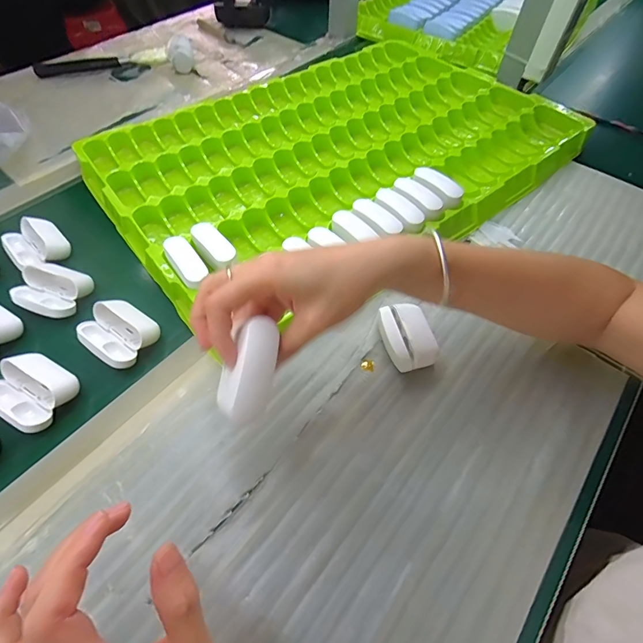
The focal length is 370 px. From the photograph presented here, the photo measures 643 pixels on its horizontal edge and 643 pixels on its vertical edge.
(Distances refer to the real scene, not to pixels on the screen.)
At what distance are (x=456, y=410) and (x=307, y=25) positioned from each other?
0.865 m

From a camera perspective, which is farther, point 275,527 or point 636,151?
point 636,151

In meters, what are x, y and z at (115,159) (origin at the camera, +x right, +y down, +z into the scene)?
(-0.273, -0.215, 0.492)

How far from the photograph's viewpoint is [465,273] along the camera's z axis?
26.0 cm

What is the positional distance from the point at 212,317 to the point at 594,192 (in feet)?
1.676

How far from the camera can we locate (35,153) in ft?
1.655

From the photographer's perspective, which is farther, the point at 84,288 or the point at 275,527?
the point at 84,288

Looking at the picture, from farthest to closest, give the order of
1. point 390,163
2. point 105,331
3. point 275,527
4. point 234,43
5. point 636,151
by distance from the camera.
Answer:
point 234,43
point 636,151
point 390,163
point 105,331
point 275,527

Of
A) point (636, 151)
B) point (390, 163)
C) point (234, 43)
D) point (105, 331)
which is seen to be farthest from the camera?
point (234, 43)

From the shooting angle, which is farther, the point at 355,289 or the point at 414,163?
the point at 414,163

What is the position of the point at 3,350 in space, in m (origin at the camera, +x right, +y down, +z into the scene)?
(-0.296, 0.026, 0.344)

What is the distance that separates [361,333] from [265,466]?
14.7cm

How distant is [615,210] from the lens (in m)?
0.458

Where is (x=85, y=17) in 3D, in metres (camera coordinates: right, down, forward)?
(-0.919, -1.184, 1.445)

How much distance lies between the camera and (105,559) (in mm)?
252

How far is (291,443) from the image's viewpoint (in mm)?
296

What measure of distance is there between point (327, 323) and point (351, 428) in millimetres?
110

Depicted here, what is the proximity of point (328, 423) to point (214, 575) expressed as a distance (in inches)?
5.04

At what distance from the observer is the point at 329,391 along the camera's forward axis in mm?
322

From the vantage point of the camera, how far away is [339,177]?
0.465 meters

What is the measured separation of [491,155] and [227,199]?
35.5 centimetres

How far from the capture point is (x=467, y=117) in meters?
0.558

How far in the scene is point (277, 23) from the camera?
838 millimetres
